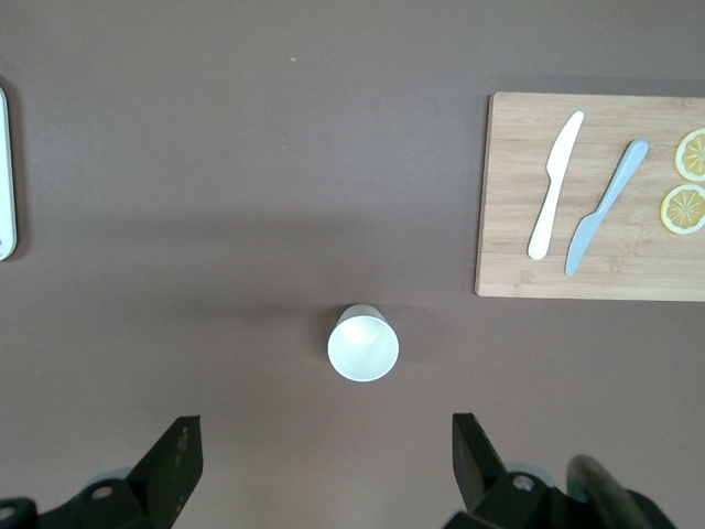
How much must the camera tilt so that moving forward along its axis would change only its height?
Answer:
Approximately 10°
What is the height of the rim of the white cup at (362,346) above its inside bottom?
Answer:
Approximately 0.065 metres
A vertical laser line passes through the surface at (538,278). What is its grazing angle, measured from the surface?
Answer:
Approximately 89°
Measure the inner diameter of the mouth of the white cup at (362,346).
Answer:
Approximately 0.069 metres
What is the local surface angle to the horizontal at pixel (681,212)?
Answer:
Approximately 1°
